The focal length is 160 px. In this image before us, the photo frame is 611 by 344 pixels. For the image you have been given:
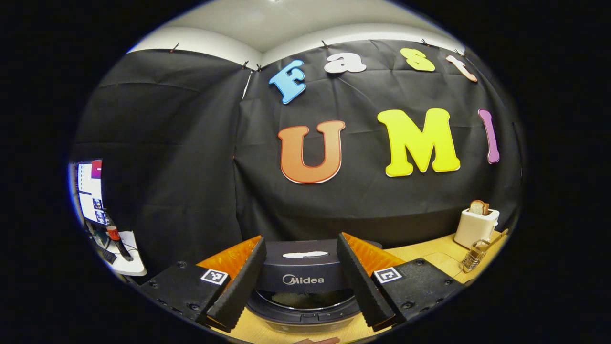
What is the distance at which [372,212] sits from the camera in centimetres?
50.1

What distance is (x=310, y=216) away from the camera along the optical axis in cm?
57.8

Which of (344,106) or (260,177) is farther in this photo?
(260,177)

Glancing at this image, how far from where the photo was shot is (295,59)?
71.4 cm

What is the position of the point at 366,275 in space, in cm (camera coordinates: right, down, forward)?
(3.8, 7.0, 6.6)

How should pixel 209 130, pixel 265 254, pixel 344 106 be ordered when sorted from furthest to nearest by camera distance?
pixel 209 130 > pixel 344 106 > pixel 265 254

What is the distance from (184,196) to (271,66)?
1063 millimetres

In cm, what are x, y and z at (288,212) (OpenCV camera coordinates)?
(-6.8, 18.5, 61.2)

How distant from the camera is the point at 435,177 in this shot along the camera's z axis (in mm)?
404

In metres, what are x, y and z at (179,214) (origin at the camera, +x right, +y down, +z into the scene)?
(-0.577, 0.217, 0.496)

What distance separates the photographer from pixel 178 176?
52.2 centimetres

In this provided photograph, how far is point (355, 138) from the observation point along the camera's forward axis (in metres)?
0.55

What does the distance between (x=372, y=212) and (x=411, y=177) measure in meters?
0.21

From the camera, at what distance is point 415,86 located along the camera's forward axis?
1.361 ft

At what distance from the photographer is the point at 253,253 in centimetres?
10.2

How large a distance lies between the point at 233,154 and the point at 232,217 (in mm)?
378

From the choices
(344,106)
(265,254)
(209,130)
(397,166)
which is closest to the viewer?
(265,254)

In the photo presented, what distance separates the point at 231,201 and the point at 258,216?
0.526 ft

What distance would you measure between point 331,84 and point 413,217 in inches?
29.60

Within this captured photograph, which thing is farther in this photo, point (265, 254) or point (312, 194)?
point (312, 194)

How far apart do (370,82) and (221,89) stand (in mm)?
847

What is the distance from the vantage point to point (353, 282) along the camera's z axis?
7.6cm

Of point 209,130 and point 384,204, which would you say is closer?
point 384,204
